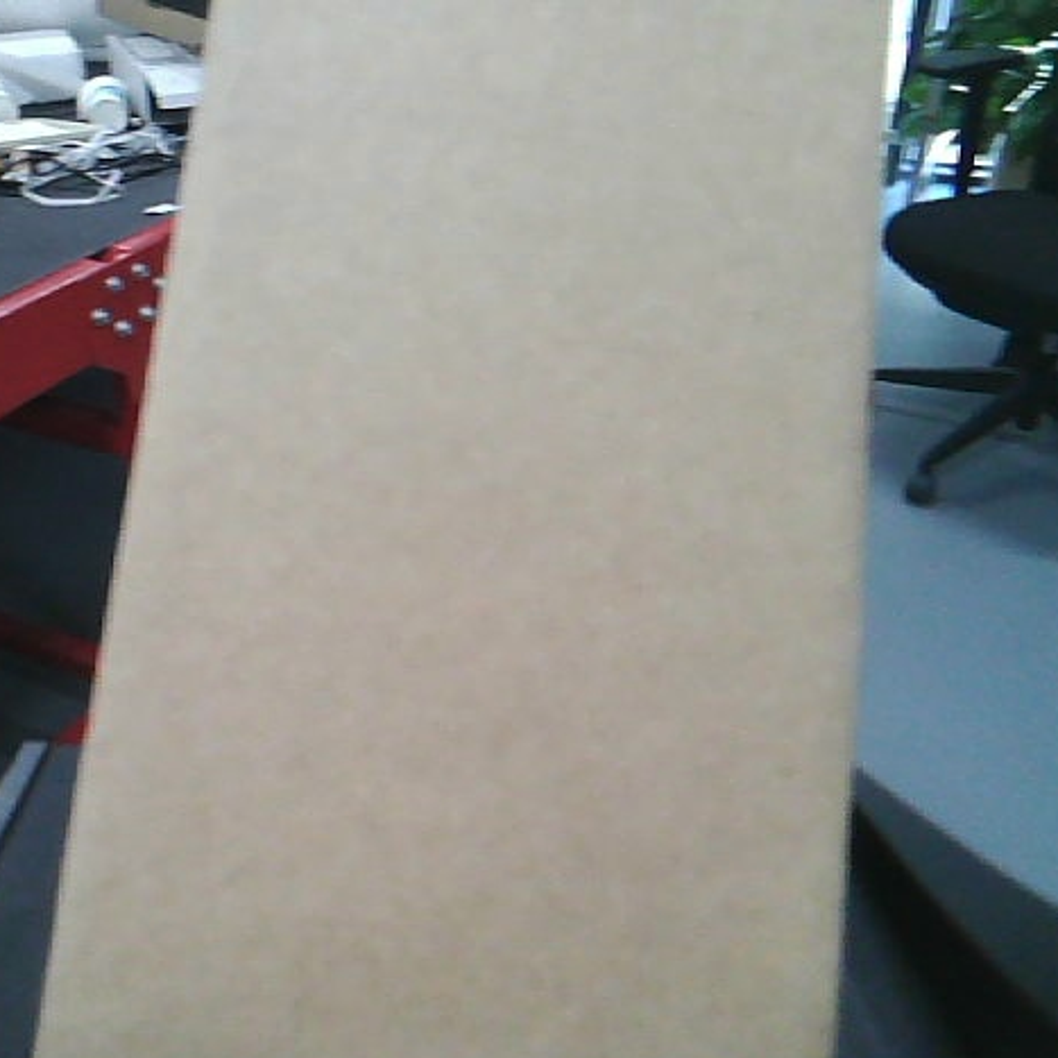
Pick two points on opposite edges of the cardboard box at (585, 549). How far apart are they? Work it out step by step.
Physical span: about 5.1 cm
Endpoints: (124, 526), (859, 564)
Span in pixels = sqrt((859 - 124)^2 + (564 - 526)^2) = 736 px
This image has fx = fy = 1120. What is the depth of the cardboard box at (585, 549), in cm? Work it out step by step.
Depth = focal length * physical span / span in pixels = 1120 * 5.1 / 736 = 7.8 cm
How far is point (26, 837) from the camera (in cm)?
8.4
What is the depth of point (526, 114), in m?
0.080
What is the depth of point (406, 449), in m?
0.080
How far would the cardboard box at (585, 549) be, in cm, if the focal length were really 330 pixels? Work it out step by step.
Depth = focal length * physical span / span in pixels = 330 * 5.1 / 736 = 2.3 cm
